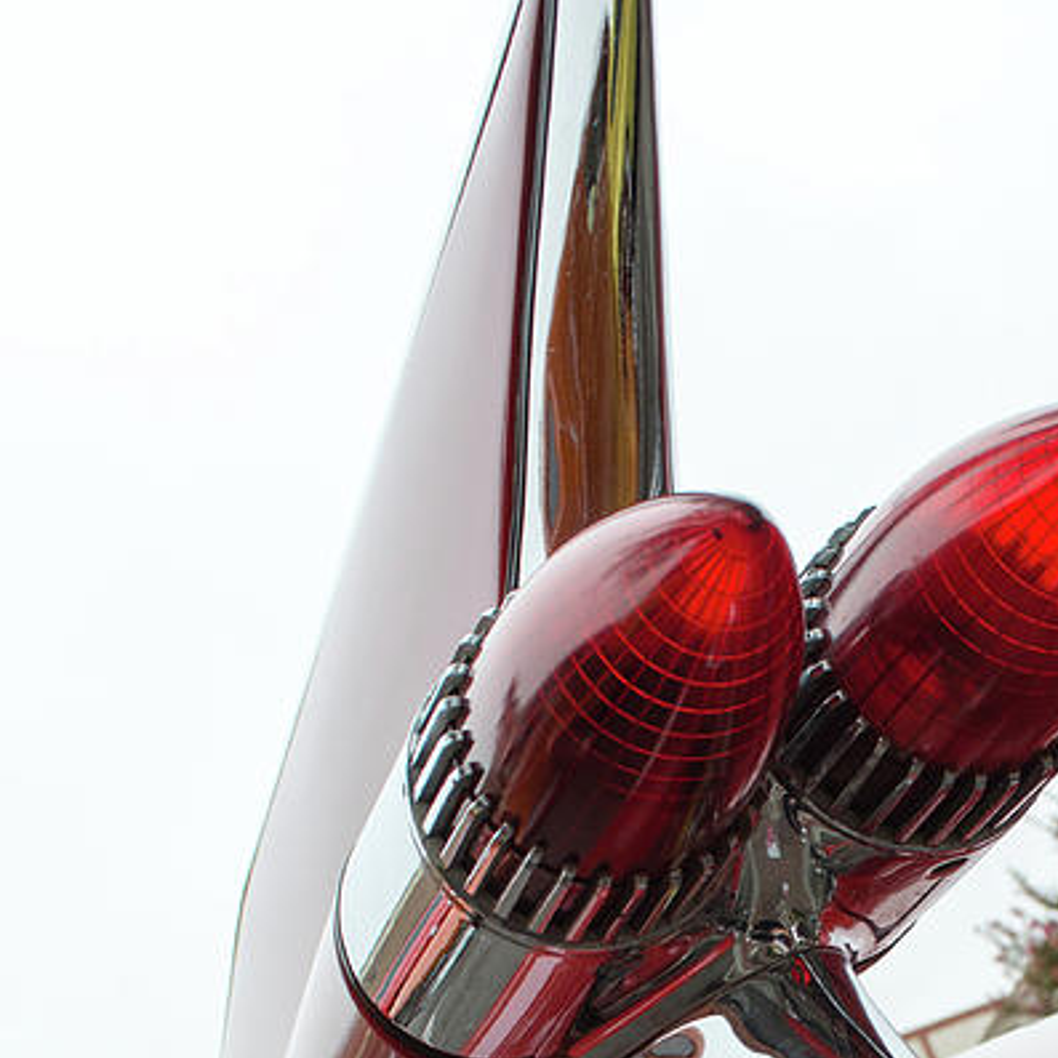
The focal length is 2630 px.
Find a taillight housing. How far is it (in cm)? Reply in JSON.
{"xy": [579, 790], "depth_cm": 73.9}
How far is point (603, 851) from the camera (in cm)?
75.7
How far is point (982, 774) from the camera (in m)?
0.82
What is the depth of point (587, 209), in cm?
106.3
